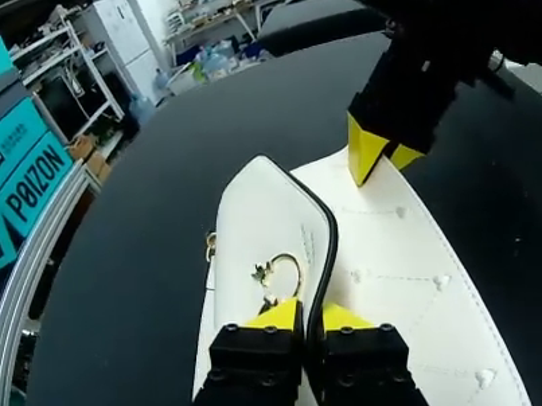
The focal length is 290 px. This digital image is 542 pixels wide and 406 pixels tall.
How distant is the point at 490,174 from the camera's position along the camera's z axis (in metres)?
0.187

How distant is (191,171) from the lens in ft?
1.219

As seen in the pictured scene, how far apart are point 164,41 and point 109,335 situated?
4.933 metres

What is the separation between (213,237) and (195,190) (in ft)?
0.304

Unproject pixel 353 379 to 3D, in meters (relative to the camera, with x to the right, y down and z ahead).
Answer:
(0.022, 0.051, 0.068)

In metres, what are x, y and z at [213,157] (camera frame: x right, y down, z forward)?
(-0.078, -0.060, 0.373)

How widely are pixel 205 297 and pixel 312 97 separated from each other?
309 millimetres

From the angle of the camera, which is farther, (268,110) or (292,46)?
(292,46)

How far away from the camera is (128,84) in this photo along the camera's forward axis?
3.380m

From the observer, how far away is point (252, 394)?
0.216 ft

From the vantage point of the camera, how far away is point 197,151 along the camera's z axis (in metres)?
0.410

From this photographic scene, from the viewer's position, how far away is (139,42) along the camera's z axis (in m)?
3.573

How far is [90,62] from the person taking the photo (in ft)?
9.317

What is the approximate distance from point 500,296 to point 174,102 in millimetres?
759

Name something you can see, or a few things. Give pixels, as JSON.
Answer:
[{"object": "gold clasp", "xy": [279, 272]}]

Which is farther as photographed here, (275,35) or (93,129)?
(93,129)

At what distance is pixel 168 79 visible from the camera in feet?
12.747

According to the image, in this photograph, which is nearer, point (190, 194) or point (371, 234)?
point (371, 234)
